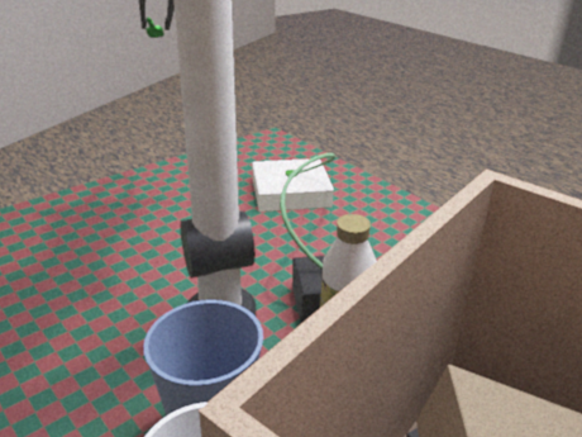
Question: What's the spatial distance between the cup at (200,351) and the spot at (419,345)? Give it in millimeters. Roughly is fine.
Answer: 188 millimeters.

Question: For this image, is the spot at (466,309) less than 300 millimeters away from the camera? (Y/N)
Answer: N.

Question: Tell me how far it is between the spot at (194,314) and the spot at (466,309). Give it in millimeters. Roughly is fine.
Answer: 237 millimeters.

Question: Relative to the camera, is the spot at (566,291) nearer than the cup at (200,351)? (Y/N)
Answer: Y.

